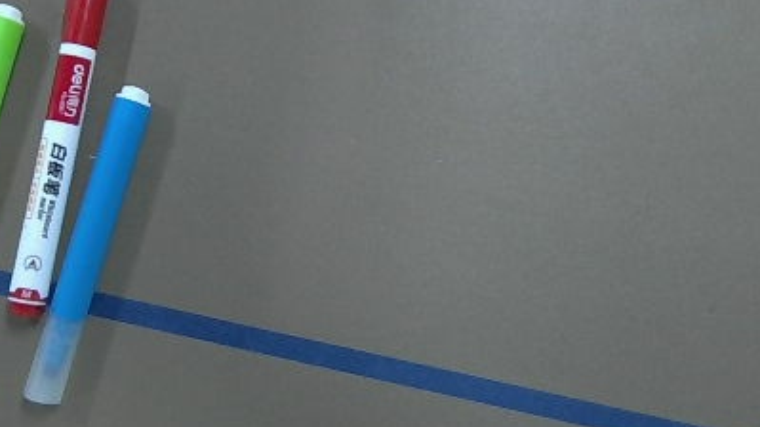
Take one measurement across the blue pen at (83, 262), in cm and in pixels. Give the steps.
Actual size ≈ 13.3 cm
Opposite edges: (40, 402), (137, 89)
Size in the image = √((137 - 40)² + (402 - 89)²) = 328 px
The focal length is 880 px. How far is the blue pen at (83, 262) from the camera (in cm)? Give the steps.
Distance = focal length × actual size / size in the image = 880 × 13.3 / 328 = 35.7 cm
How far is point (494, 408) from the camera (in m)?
0.36
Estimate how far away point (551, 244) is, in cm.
36.3
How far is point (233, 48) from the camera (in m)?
0.37
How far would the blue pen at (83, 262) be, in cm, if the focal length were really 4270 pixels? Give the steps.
Distance = focal length × actual size / size in the image = 4270 × 13.3 / 328 = 173.1 cm
